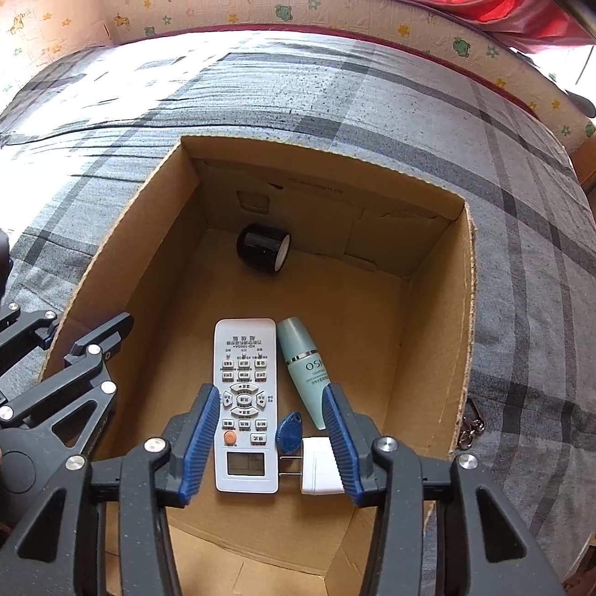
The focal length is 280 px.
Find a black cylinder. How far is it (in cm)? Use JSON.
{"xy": [262, 247], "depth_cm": 22.9}
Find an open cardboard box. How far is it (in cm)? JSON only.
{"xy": [467, 321], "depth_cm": 12.1}
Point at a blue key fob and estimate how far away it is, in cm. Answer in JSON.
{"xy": [288, 428], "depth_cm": 19.3}
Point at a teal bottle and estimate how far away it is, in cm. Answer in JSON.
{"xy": [304, 366], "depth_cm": 20.0}
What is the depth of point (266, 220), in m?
0.241
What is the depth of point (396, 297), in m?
0.241
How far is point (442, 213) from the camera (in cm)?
15.9
